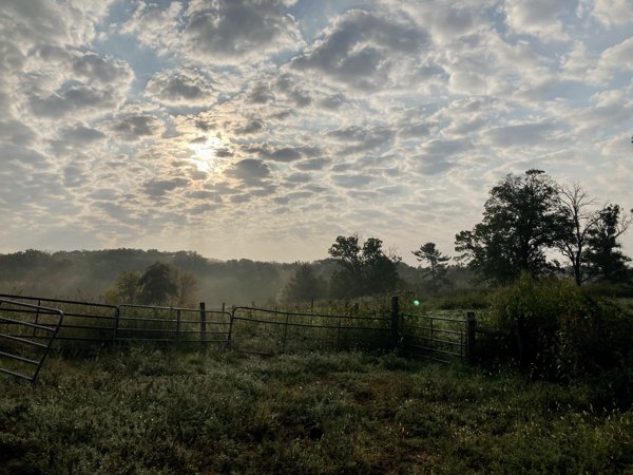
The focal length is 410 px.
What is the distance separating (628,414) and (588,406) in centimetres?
130

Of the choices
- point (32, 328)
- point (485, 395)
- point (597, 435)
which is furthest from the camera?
point (32, 328)

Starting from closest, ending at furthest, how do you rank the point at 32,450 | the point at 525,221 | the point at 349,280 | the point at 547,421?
the point at 32,450 → the point at 547,421 → the point at 525,221 → the point at 349,280

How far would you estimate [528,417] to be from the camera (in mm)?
8648

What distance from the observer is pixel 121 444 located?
614 cm

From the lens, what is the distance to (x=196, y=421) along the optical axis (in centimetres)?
743

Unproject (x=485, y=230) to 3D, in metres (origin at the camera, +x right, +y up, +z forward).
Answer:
(18.27, 0.74, 44.66)

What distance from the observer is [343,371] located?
1386 centimetres

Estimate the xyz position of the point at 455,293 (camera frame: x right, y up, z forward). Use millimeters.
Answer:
(13315, -5417, 39719)

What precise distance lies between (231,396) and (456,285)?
242 ft

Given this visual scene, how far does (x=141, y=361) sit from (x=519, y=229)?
40.4 metres

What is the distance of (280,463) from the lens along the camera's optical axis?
665 cm

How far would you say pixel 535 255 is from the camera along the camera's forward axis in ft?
142

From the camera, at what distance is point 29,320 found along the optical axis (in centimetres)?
1458

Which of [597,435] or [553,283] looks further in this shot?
[553,283]

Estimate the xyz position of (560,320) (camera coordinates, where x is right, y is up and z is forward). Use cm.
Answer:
(673, -228, 1140)

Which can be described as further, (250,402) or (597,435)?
(250,402)

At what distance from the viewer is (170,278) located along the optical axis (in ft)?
212

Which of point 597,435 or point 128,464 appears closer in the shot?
point 128,464

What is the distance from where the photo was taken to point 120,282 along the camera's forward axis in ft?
225

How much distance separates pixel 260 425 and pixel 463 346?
376 inches

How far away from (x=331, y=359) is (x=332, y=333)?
3755 mm

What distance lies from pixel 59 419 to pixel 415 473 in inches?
222
